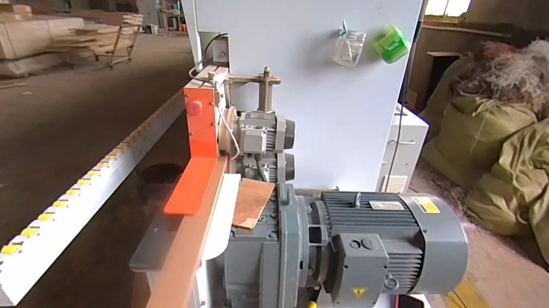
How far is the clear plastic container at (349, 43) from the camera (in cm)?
89.2
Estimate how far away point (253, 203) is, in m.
0.729
